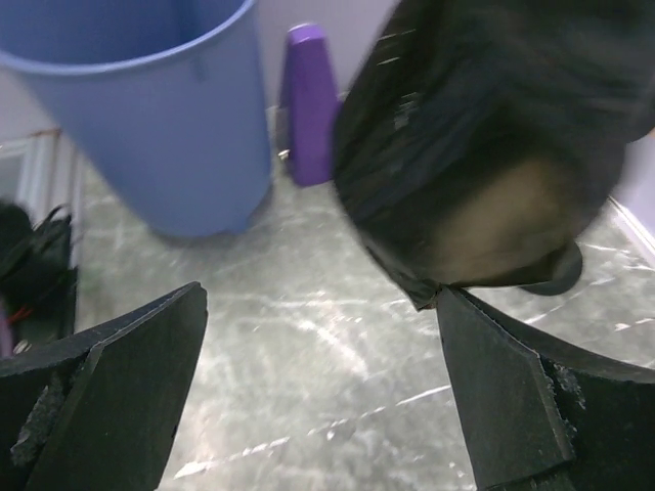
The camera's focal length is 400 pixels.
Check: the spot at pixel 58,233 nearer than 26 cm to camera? No.
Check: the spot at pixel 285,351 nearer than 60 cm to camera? Yes.
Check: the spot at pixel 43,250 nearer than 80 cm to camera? Yes.
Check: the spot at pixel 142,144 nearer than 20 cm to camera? No.
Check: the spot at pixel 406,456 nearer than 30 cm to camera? No.
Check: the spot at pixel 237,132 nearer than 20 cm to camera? No.
